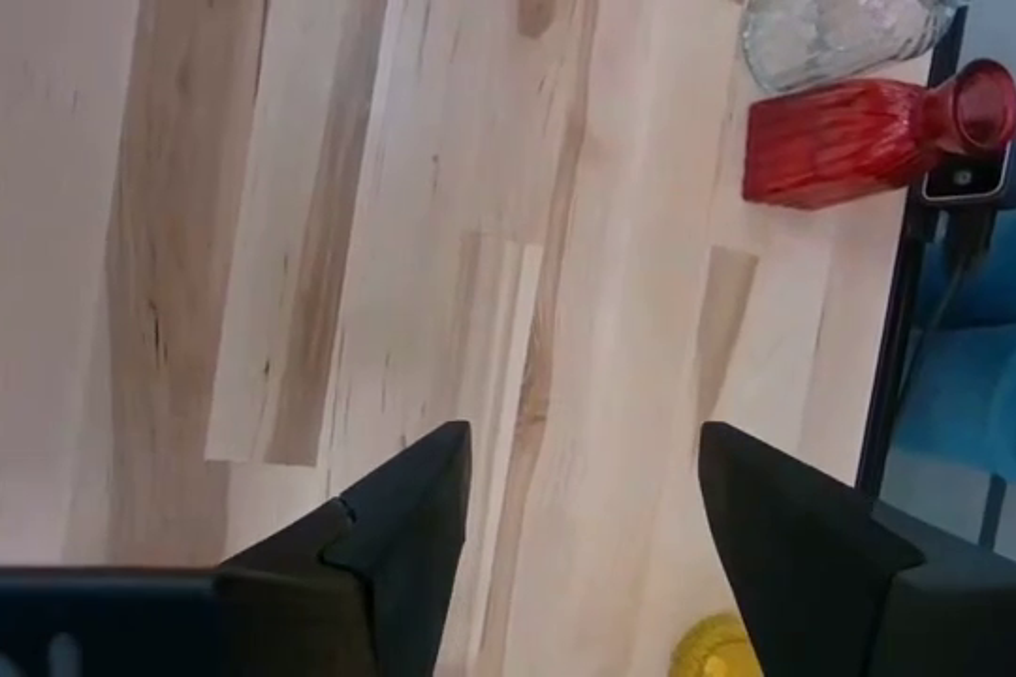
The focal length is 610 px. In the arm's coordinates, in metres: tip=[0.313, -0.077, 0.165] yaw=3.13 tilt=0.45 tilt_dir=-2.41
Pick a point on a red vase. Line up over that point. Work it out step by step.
Red vase: pixel (849, 138)
Spot straight below the gripper: (430, 369)
Gap right in the image ≈ 0.179 m
Gap up in the image ≈ 0.102 m
Image right, in the arm's axes = (cos(yaw), sin(yaw)) = (cos(3.13), sin(3.13)) = (-1.000, 0.012)
Image up, in the arm's axes = (-sin(yaw), cos(yaw)) = (-0.012, -1.000)
Move = gap right × image right + gap up × image up = 0.179 × (-1.000, 0.012) + 0.102 × (-0.012, -1.000) = (-0.180, -0.100) m
New position = tip + move = (0.313, -0.077) + (-0.180, -0.100) = (0.133, -0.177) m
Distance to move = √((-0.180)² + (-0.100)²) = 0.206 m
Lined up before moving (within 0.02 m)? 0.206 ≥ 0.02, so no
